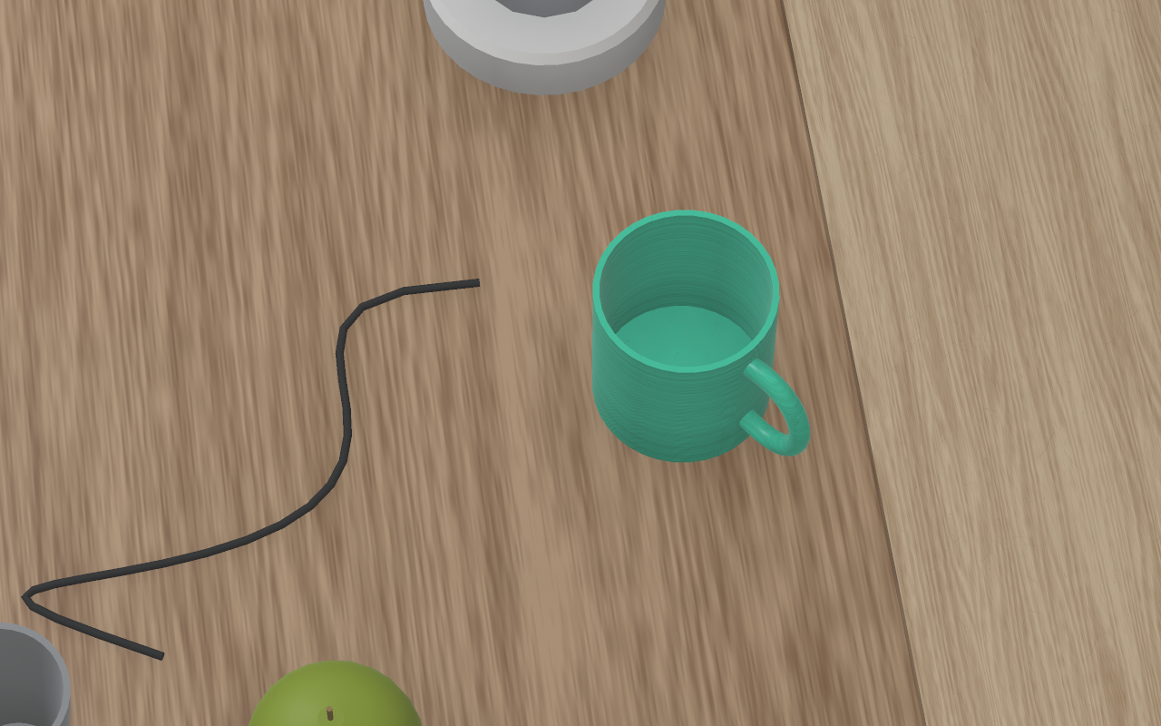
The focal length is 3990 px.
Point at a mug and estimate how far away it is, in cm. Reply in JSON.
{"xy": [689, 318], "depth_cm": 188.8}
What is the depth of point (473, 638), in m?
1.814
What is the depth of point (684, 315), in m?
1.889
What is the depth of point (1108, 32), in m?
2.914
